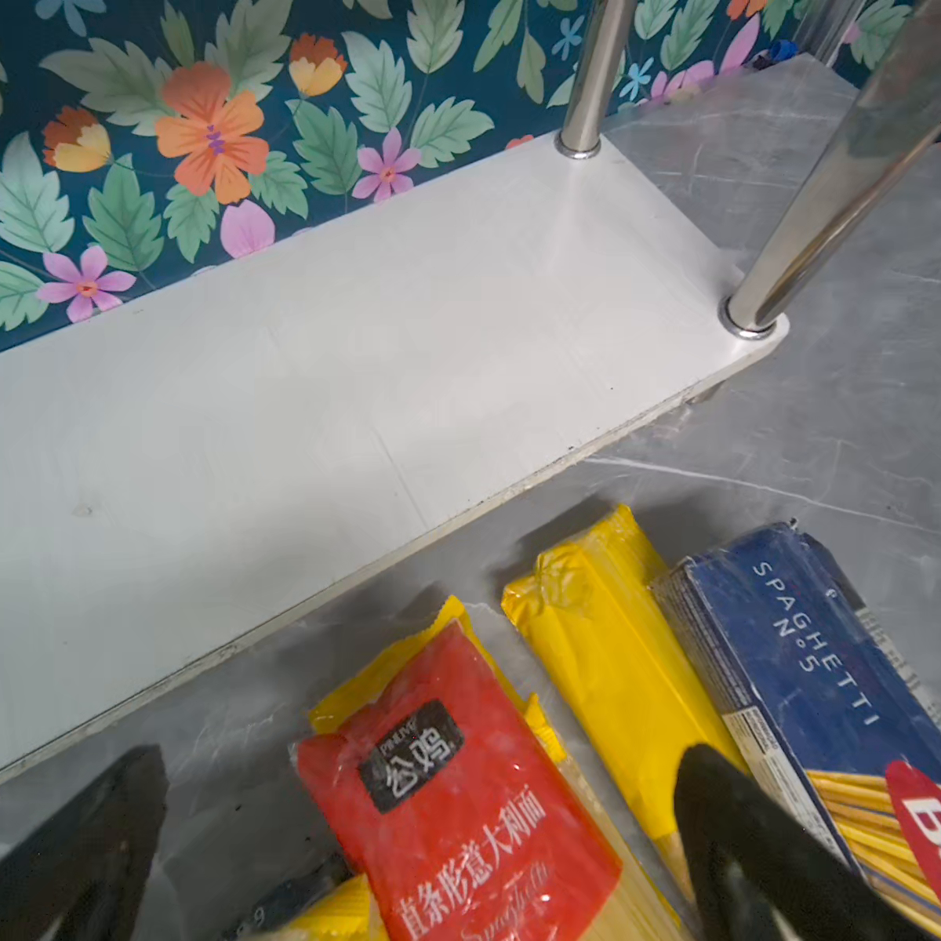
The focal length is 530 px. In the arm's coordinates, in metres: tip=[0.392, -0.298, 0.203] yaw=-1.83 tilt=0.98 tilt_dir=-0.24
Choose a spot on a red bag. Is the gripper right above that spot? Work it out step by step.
Red bag: pixel (458, 818)
Spot straight below the gripper: (425, 786)
Error right in the image ≈ 0.012 m
Error up in the image ≈ -0.008 m
Image right, in the arm's axes = (cos(yaw), sin(yaw)) = (cos(-1.83), sin(-1.83)) = (-0.256, -0.967)
Image up, in the arm's axes = (-sin(yaw), cos(yaw)) = (0.967, -0.256)
Move = error right * image right + error up * image up = 0.012 * (-0.256, -0.967) + (-0.008) * (0.967, -0.256) = (-0.011, -0.010) m
Target = tip + move = (0.392, -0.298) + (-0.011, -0.010) = (0.381, -0.308) m
Distance to move = sqrt((-0.011)^2 + (-0.010)^2) = 0.015 m
Lined up (within 0.02 m)? 0.015 < 0.02, so yes
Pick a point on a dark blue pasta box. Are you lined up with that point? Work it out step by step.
Dark blue pasta box: pixel (855, 756)
Spot straight below the gripper: (425, 786)
Error right in the image ≈ 0.165 m
Error up in the image ≈ 0.009 m
Image right, in the arm's axes = (cos(yaw), sin(yaw)) = (cos(-1.83), sin(-1.83)) = (-0.256, -0.967)
Image up, in the arm's axes = (-sin(yaw), cos(yaw)) = (0.967, -0.256)
Move = error right * image right + error up * image up = 0.165 * (-0.256, -0.967) + 0.009 * (0.967, -0.256) = (-0.034, -0.162) m
Target = tip + move = (0.392, -0.298) + (-0.034, -0.162) = (0.358, -0.460) m
Distance to move = sqrt((-0.034)^2 + (-0.162)^2) = 0.166 m
Lined up (within 0.02 m)? 0.166 >= 0.02, so no
